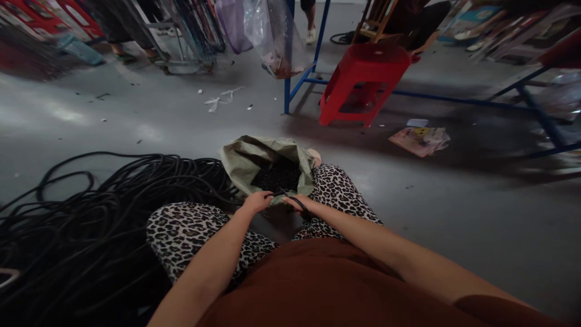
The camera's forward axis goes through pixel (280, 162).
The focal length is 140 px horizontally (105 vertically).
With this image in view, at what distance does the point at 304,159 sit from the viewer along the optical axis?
61.0cm

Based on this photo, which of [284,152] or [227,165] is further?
[284,152]

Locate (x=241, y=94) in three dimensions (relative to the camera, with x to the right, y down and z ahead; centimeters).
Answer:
(-36.2, -82.5, 132.0)

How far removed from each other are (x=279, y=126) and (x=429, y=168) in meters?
1.086

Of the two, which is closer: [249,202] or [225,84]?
[249,202]

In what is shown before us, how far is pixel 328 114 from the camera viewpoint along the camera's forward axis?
0.991 metres

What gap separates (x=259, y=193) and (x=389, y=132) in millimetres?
1125

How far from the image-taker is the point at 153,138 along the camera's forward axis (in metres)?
1.103

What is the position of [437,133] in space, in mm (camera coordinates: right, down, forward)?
(947, -229, 866)

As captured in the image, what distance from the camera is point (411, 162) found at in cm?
94.4

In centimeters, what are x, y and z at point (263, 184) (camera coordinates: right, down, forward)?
(-8.3, 14.7, 70.7)

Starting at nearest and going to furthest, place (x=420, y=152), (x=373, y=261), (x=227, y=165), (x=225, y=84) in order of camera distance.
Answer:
1. (x=373, y=261)
2. (x=227, y=165)
3. (x=420, y=152)
4. (x=225, y=84)

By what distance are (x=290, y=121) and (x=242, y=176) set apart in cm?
75.5

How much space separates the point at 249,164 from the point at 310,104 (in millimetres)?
941

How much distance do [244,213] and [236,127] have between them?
100.3cm

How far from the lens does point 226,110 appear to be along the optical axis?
121.8 cm

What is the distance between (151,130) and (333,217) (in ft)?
4.918

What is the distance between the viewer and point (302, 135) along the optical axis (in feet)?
3.511

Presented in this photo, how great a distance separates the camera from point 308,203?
1.294 feet

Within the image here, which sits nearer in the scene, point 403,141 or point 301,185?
point 301,185

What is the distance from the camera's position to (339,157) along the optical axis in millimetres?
941

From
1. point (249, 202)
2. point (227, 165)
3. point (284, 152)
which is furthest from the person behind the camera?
point (284, 152)

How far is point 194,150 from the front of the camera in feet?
3.527
